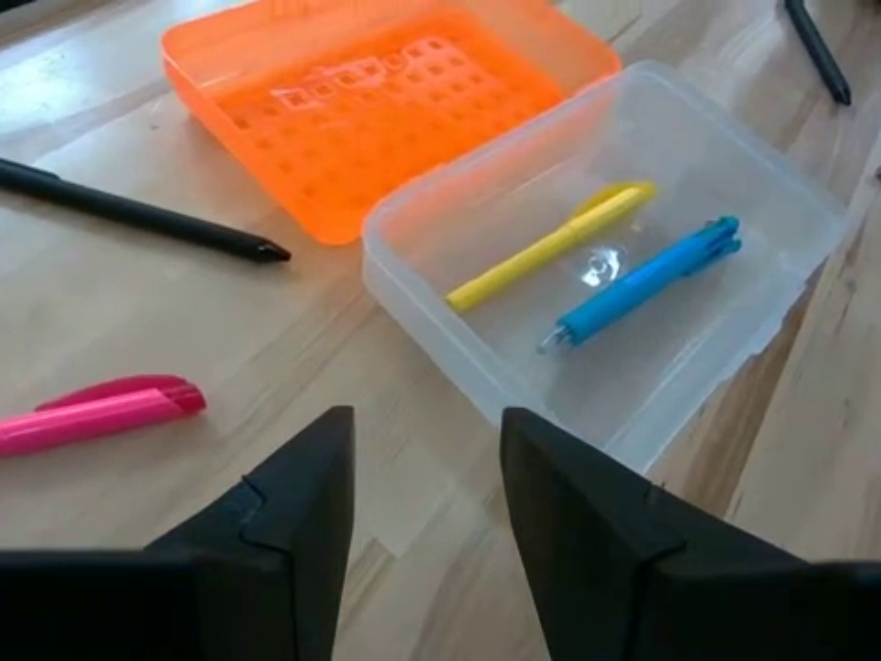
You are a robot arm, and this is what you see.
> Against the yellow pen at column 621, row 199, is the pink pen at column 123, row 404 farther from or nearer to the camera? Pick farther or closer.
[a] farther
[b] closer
b
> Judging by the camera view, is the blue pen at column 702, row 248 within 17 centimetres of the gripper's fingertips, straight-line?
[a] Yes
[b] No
b
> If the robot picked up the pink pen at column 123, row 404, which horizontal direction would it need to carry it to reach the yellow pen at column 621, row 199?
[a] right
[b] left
a
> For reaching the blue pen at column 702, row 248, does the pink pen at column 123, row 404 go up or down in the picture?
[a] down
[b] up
b
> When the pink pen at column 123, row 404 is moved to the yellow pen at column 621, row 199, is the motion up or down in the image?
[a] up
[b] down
a
